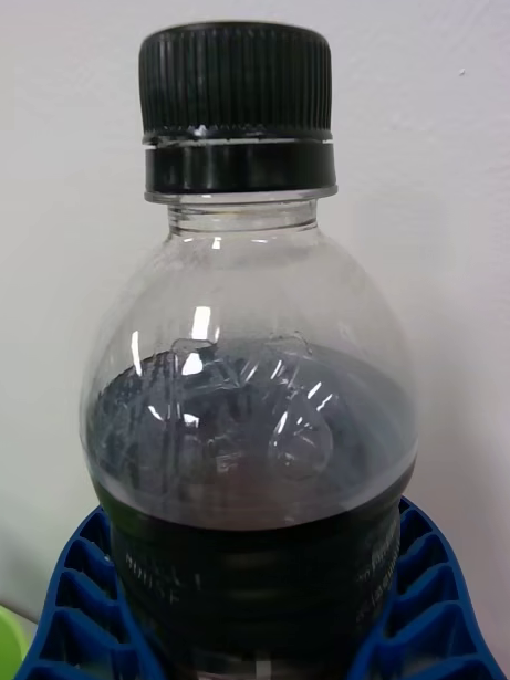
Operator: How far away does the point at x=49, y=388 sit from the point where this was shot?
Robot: 29.2 centimeters, roughly.
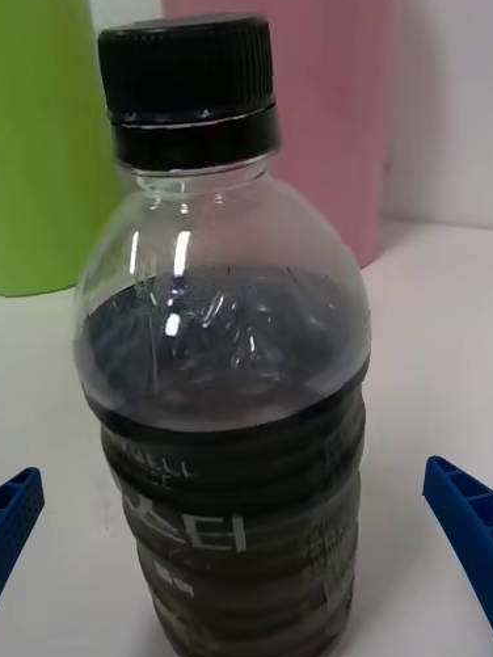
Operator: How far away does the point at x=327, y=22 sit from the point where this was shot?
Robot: 28.8 centimeters, roughly.
